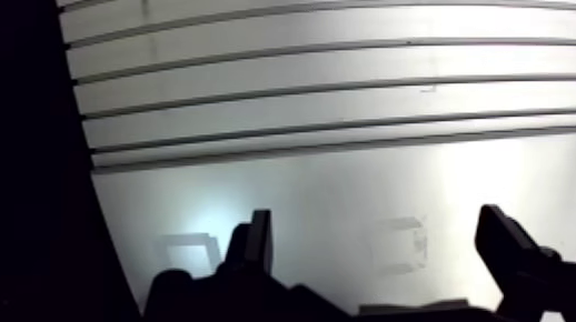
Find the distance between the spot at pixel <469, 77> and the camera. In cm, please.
50.4
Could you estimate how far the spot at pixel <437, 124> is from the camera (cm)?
52.9
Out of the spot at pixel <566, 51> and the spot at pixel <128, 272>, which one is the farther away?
spot at pixel <128, 272>
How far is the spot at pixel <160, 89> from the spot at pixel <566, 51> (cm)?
54.5
